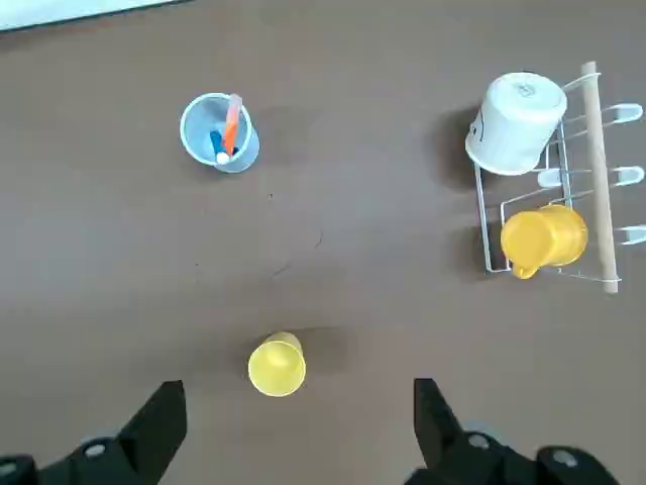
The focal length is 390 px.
What does the yellow IKEA cup at x=548, y=236 measure across? 6.6 centimetres
how big is the yellow IKEA cup at x=548, y=236 lengthwise 9.7 centimetres
